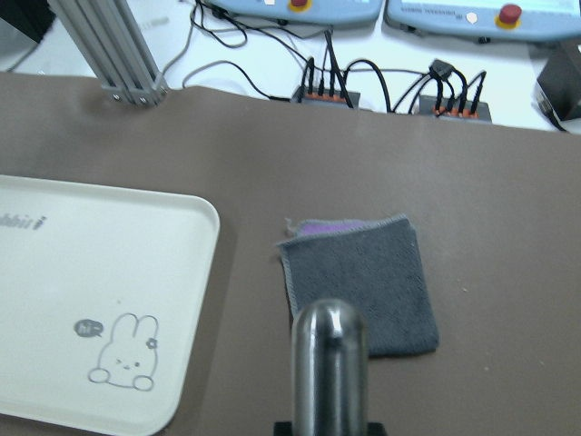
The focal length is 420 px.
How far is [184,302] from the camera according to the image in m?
0.391

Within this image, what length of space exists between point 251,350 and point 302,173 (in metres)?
0.187

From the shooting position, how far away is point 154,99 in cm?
48.6

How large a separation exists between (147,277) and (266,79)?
37.3 cm

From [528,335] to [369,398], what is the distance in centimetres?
14.8

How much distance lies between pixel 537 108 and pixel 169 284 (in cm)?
54.1

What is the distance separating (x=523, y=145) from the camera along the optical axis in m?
0.443

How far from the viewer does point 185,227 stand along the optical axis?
1.392 ft

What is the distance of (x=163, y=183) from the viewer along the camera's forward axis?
0.449 m

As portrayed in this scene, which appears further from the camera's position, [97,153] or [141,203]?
[97,153]

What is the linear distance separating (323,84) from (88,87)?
0.979 ft

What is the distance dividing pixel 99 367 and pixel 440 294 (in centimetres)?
31.1

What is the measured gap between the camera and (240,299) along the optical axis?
390 mm

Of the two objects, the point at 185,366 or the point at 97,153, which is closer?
the point at 185,366

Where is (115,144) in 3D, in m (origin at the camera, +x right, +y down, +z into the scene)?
(-0.199, -0.081, 0.474)

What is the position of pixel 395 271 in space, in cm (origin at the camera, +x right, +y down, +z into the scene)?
(9.5, 5.0, 38.3)

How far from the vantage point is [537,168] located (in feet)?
1.414

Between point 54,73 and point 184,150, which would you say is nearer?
point 184,150

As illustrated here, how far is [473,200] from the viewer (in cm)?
42.0

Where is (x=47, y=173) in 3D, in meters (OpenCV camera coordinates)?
(-0.270, -0.047, 0.465)

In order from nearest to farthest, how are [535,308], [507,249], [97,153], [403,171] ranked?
1. [535,308]
2. [507,249]
3. [403,171]
4. [97,153]

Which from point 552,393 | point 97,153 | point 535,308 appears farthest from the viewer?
point 97,153

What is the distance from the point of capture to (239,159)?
45.7cm
